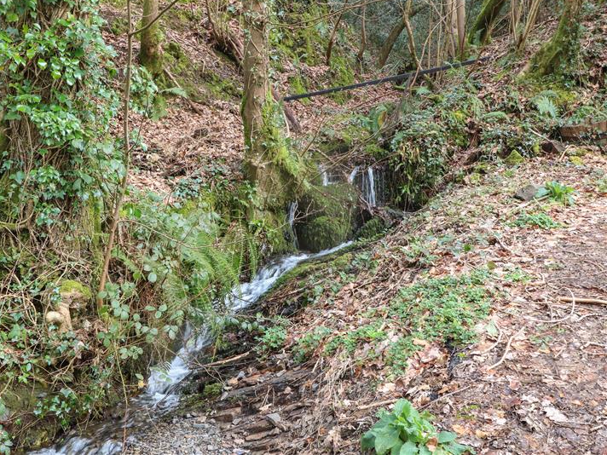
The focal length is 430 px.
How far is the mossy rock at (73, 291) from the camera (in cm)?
470.3
